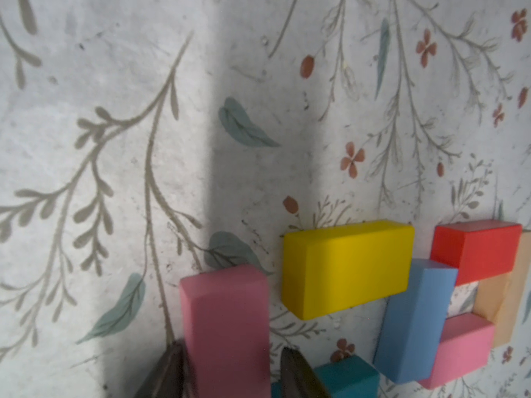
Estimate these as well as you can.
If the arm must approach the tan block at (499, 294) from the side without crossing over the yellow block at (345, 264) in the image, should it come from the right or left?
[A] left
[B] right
B
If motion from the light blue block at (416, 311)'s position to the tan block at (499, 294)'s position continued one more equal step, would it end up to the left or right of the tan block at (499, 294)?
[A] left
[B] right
B
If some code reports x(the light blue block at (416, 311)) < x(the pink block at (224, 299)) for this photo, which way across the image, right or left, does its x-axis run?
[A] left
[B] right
A
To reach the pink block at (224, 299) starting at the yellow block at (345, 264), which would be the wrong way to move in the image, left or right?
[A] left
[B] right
B
